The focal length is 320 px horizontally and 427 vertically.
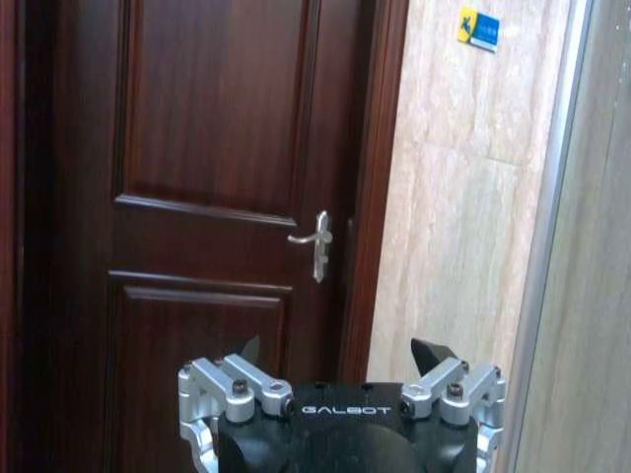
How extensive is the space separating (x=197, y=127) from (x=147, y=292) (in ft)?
1.072

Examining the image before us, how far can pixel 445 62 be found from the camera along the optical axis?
835mm

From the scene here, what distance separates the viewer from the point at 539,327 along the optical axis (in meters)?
0.933

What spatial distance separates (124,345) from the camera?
78.4 cm

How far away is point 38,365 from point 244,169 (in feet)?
1.838

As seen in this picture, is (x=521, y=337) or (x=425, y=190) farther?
(x=521, y=337)

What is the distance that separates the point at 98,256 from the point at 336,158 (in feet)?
2.007

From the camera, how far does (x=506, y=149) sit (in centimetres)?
90.4

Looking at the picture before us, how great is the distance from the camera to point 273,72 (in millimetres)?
813

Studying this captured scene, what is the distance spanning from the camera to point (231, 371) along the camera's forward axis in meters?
0.156

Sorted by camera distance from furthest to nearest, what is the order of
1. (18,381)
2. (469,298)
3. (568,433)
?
(568,433), (469,298), (18,381)

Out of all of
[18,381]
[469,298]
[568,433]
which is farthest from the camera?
[568,433]

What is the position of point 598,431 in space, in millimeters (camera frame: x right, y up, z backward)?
(914, -480, -1068)

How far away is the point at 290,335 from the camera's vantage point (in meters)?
0.891

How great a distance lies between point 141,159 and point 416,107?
26.76 inches

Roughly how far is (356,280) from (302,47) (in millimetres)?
465

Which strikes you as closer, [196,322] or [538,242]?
[196,322]

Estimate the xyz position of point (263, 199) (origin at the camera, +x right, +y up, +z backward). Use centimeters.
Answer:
(-15.2, 7.5, -83.7)

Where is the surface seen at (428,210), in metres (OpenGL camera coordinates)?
(0.282, 0.056, -0.858)

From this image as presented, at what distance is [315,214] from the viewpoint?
87.5 cm

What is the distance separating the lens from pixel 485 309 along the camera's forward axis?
0.935 m

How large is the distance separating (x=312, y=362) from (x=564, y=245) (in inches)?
30.54
